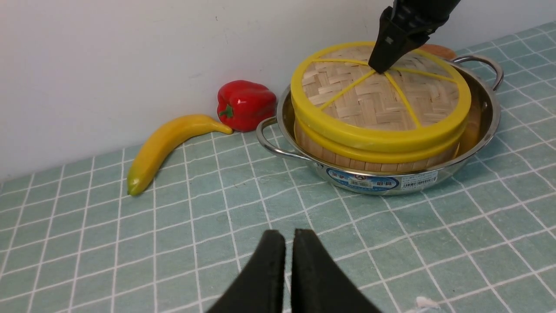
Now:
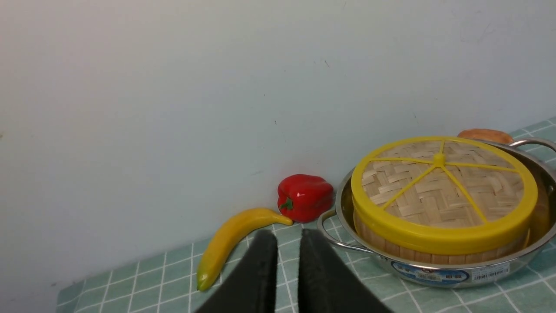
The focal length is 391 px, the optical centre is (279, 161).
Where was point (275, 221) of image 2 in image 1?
[213, 129]
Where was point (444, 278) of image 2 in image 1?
[375, 185]
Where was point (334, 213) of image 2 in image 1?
[275, 121]
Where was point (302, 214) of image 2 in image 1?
[243, 122]
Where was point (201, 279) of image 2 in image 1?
[132, 183]
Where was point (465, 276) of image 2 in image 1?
[395, 183]
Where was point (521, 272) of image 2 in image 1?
[446, 182]
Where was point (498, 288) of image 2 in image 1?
[424, 196]
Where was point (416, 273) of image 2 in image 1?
[349, 179]
